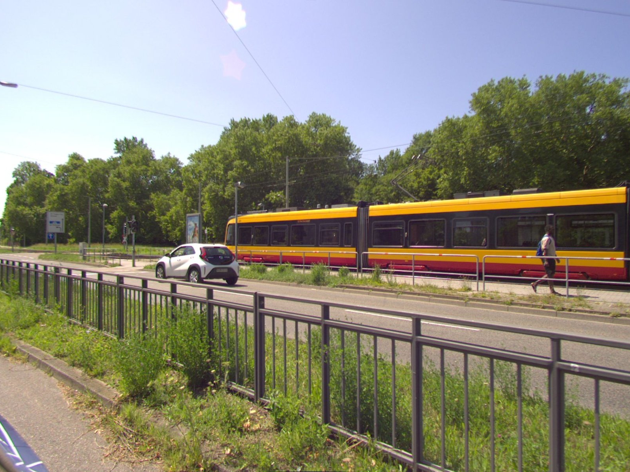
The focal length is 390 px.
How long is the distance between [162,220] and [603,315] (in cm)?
7831

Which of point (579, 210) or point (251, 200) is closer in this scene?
point (579, 210)

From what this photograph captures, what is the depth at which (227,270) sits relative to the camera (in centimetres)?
1389

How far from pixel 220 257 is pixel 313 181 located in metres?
52.5

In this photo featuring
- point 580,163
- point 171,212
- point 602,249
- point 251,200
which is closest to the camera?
point 602,249

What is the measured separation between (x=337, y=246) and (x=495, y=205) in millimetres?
8275

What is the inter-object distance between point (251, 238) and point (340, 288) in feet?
49.5

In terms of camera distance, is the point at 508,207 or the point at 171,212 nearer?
the point at 508,207

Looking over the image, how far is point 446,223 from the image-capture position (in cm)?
1713

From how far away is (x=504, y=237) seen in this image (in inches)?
676

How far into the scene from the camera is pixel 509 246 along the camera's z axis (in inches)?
606

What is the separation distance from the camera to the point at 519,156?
4747cm

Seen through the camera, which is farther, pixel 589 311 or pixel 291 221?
pixel 291 221

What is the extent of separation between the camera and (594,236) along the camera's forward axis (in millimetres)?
13571

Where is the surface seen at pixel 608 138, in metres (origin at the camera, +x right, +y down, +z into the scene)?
(34.52, -11.20, 46.29)

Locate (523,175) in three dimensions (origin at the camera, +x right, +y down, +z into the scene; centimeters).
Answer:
(2616, -742, 4947)

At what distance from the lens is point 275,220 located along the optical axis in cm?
2481

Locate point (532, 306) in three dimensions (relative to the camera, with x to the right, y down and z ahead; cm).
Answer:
(503, 160, 913)

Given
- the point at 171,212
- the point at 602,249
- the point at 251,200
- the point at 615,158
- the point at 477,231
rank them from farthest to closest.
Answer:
the point at 171,212 → the point at 251,200 → the point at 615,158 → the point at 477,231 → the point at 602,249

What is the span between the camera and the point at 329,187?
64.7 m

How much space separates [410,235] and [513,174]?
37.6m

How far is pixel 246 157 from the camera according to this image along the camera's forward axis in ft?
233

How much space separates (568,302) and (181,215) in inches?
2914
